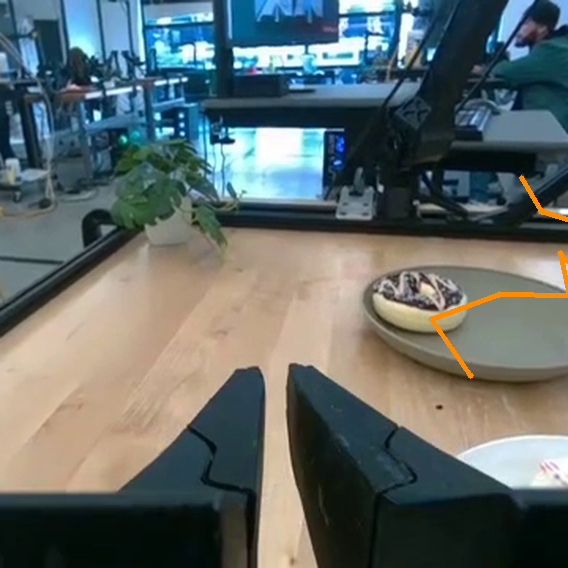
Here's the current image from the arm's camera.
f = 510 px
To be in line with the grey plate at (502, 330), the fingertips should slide 230 mm right.
